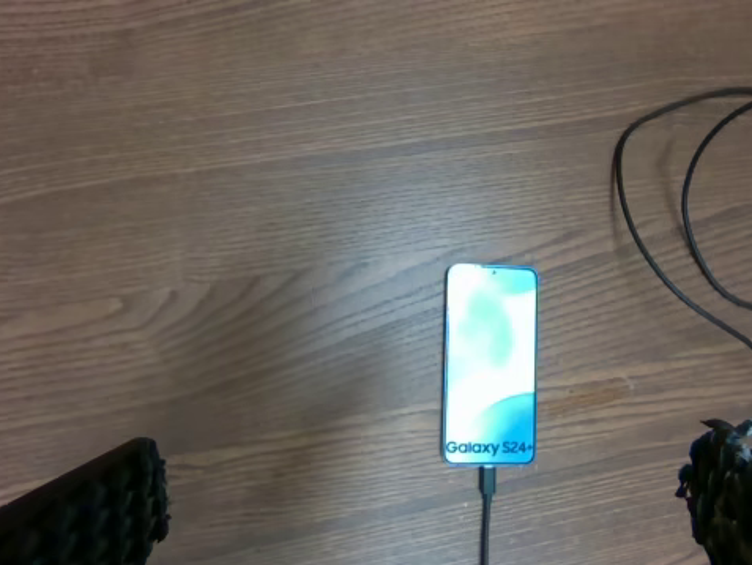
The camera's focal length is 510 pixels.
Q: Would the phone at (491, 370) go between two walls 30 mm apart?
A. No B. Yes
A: A.
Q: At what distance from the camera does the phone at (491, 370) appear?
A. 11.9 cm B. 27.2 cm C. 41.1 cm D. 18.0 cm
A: C.
